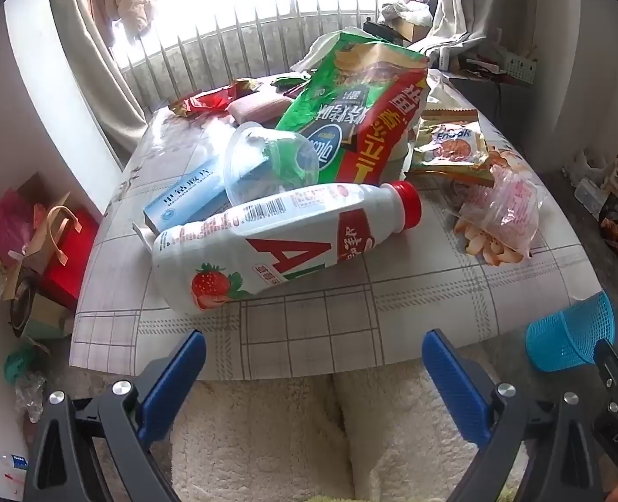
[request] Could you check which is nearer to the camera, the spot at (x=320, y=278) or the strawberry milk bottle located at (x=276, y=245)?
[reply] That's the strawberry milk bottle located at (x=276, y=245).
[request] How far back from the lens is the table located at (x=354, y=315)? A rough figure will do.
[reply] It's 18 centimeters away.
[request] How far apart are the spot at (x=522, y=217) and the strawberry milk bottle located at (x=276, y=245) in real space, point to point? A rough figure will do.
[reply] About 23 centimeters, straight-line.
